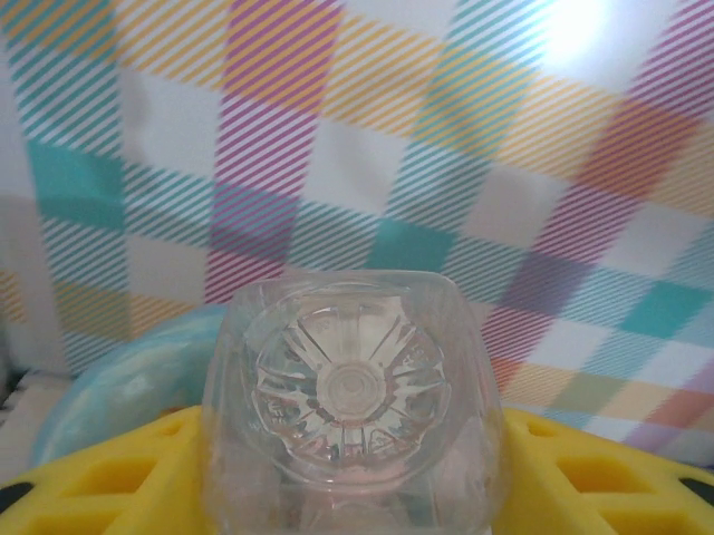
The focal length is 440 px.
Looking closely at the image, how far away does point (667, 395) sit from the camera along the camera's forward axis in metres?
0.665

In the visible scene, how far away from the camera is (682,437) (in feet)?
2.417

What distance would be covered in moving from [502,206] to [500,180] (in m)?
0.032

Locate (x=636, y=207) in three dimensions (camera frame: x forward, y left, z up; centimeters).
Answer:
(46.3, -30.5, 6.5)

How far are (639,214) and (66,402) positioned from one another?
545mm

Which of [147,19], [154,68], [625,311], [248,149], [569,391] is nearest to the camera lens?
[147,19]

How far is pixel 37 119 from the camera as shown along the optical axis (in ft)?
1.299

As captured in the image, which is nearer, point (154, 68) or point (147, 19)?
point (147, 19)

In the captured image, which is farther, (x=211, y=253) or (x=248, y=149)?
(x=211, y=253)

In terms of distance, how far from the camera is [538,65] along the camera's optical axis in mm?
375

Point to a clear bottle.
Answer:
(351, 390)

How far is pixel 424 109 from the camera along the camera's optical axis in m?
0.398

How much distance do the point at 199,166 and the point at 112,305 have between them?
23.2 cm

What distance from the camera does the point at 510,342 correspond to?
58.7cm

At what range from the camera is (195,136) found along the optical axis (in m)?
0.409

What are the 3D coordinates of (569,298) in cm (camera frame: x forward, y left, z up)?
(54.0, -27.1, -3.6)

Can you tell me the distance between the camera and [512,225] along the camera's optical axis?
474 mm

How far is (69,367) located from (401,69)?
0.575 metres
